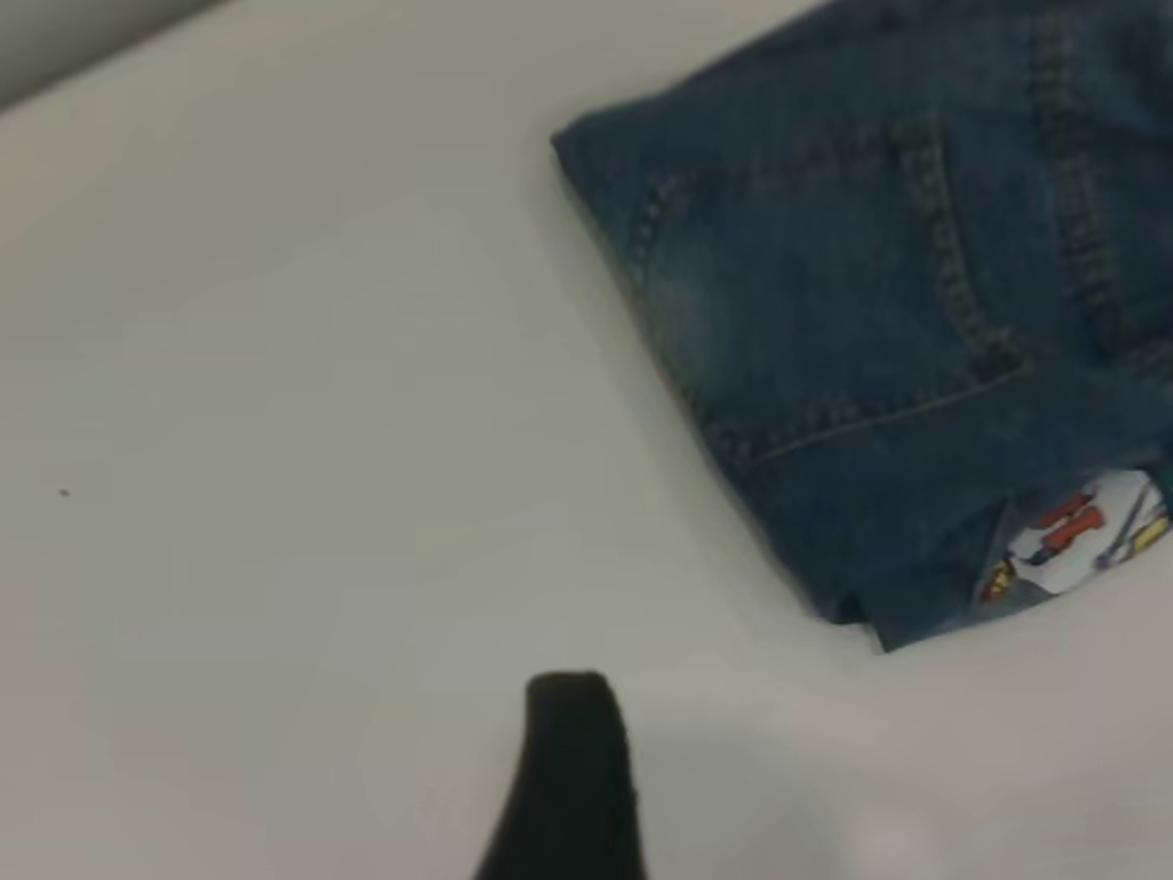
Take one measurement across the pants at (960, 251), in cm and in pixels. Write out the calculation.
Actual span ~ 25.7 cm
Opposite edges: (833, 0), (1119, 563)
Span in pixels = sqrt((1119 - 833)**2 + (563 - 0)**2) = 631 px
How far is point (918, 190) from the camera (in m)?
0.55
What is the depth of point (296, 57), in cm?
64.1
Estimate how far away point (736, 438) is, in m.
0.53
